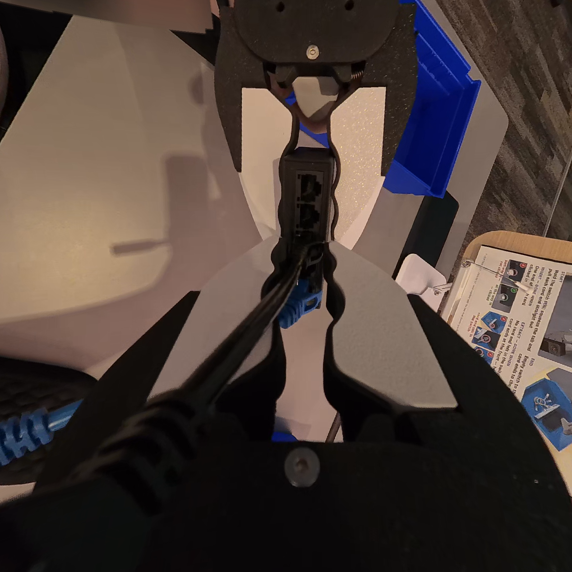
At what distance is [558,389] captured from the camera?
0.367m

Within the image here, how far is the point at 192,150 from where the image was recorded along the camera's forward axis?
0.369 m

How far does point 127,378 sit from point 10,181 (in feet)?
1.172

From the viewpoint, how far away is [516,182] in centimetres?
202.3

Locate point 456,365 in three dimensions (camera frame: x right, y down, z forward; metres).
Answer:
(0.042, 0.019, 0.070)

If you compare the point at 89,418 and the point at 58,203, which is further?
the point at 58,203

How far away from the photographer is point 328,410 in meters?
0.566

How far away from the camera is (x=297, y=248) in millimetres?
137

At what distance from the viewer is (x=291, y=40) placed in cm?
12.3

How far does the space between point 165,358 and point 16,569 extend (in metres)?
0.038

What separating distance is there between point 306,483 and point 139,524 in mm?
25

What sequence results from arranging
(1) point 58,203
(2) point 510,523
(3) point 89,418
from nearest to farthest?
(2) point 510,523 < (3) point 89,418 < (1) point 58,203

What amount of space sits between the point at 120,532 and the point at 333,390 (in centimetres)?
4.6

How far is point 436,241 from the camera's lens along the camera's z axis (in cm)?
61.6

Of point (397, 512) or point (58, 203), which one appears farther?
point (58, 203)

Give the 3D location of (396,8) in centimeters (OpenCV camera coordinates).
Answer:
(4.8, -11.9, 11.3)

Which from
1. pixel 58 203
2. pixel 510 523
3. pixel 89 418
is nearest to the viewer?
pixel 510 523

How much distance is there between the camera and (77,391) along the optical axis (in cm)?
35.4

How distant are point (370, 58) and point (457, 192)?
2.029 ft

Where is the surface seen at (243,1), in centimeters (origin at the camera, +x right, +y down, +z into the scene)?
(-1.8, -12.7, 12.1)

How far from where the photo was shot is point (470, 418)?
60 mm

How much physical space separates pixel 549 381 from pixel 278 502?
1.612 ft
